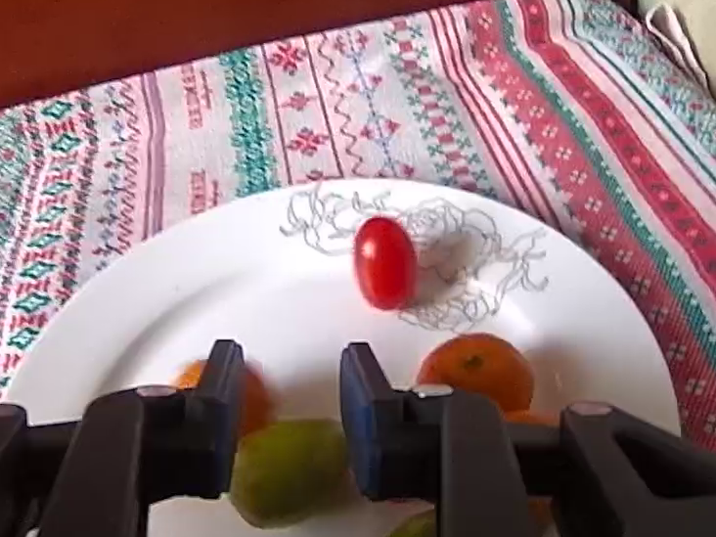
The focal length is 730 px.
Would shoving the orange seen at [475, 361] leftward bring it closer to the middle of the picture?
yes
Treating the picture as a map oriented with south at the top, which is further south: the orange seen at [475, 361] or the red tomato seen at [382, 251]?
the red tomato
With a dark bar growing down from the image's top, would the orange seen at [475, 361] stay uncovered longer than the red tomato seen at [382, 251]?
yes
